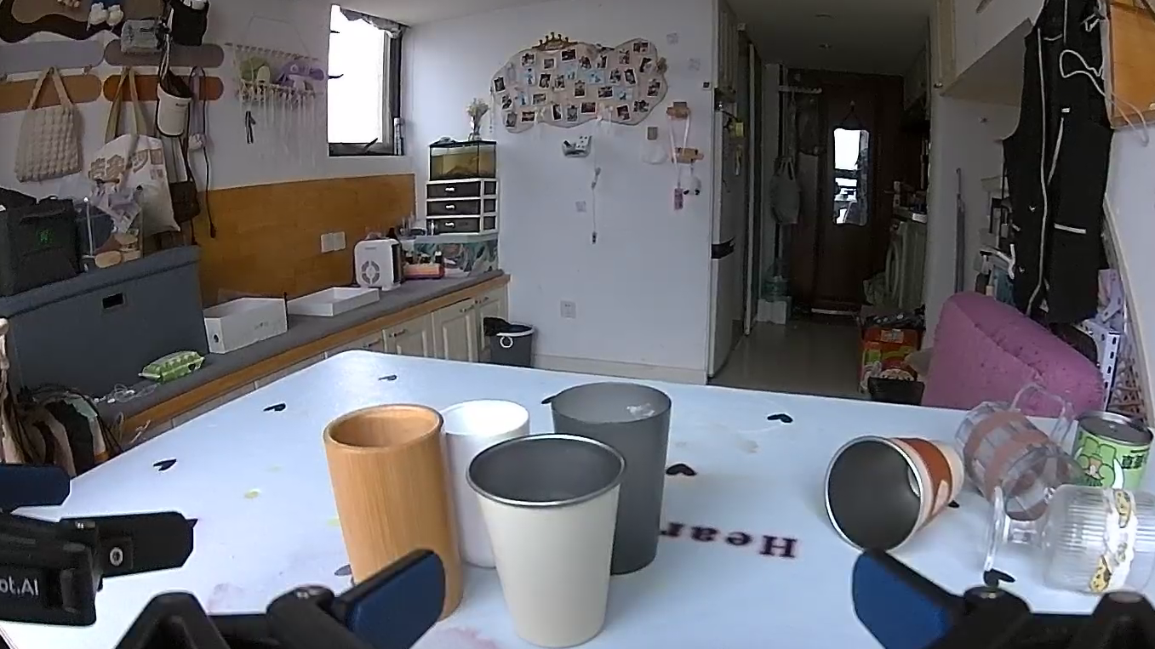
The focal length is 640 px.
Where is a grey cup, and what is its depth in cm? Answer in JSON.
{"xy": [628, 427], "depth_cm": 34.3}
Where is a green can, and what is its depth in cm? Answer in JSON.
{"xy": [1110, 451], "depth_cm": 38.3}
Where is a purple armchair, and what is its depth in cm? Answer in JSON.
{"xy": [992, 350], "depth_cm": 100.0}
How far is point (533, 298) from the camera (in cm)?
302.2
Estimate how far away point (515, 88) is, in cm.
270.7
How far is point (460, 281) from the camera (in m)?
2.661
